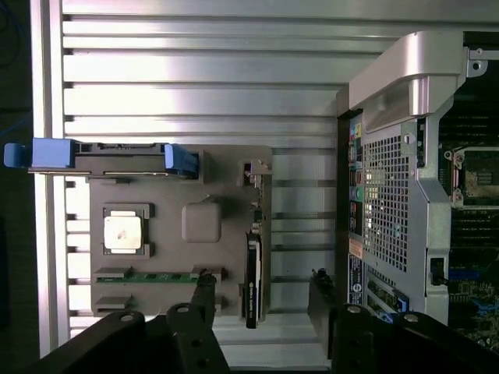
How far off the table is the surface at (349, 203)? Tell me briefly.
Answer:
Relative to the table, the height of the surface at (349, 203) is 1.5 cm.
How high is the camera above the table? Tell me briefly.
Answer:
The lens's height over the table is 37.6 cm.
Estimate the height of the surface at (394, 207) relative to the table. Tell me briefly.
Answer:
Relative to the table, the height of the surface at (394, 207) is 11.9 cm.
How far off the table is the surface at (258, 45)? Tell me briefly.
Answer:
Measured up from the table, the surface at (258, 45) is at 0.0 cm.
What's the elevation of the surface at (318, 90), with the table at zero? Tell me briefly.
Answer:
The surface at (318, 90) is 0.0 cm above the table.
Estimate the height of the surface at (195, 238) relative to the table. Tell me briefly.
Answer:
Measured up from the table, the surface at (195, 238) is at 14.5 cm.
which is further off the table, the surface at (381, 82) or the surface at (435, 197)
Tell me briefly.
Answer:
The one that's higher is the surface at (435, 197).
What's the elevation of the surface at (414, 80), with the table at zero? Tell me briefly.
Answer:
The surface at (414, 80) is 15.6 cm above the table.
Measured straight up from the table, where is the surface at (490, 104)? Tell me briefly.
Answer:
The surface at (490, 104) is 1.7 cm above the table.
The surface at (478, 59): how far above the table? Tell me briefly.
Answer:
The surface at (478, 59) is 16.3 cm above the table.
